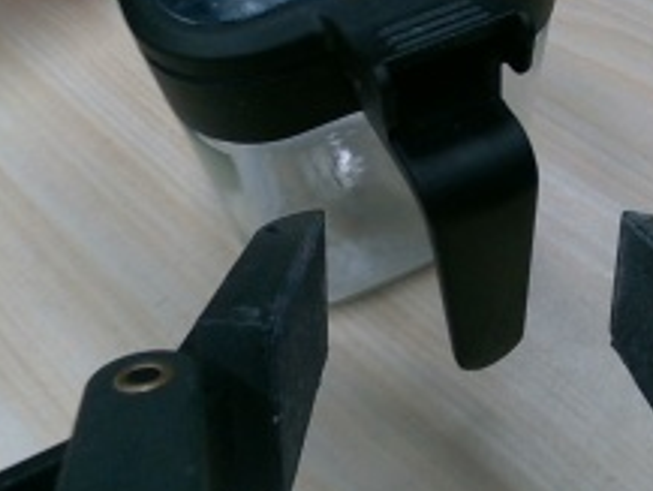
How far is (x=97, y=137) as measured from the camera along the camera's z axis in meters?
0.20

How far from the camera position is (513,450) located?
141mm

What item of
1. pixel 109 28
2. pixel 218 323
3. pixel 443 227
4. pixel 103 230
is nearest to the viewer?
pixel 218 323

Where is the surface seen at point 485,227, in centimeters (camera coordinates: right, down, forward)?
(2.4, -0.3, 9.6)

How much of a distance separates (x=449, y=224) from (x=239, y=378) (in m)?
0.04

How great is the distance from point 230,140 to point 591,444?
3.95 inches

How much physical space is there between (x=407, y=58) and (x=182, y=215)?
4.46 inches

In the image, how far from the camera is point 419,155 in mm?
92

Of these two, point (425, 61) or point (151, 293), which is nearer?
point (425, 61)

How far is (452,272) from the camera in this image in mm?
102

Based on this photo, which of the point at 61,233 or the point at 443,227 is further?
the point at 61,233

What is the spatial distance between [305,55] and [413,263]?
0.08 meters

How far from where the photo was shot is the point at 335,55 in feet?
0.31

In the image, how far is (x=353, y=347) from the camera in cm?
15.8

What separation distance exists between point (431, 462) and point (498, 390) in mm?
22

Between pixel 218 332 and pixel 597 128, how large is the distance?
14.8cm

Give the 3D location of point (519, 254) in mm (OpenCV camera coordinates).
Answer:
(31, 2, 103)

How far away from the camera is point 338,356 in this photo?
0.16 m

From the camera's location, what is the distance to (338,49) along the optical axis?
0.303 ft

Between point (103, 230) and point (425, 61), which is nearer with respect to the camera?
point (425, 61)

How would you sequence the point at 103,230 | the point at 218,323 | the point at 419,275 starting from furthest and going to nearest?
the point at 103,230, the point at 419,275, the point at 218,323

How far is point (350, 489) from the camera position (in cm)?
14.3

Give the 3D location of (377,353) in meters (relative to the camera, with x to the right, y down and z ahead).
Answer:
(0.013, 0.026, 0.157)
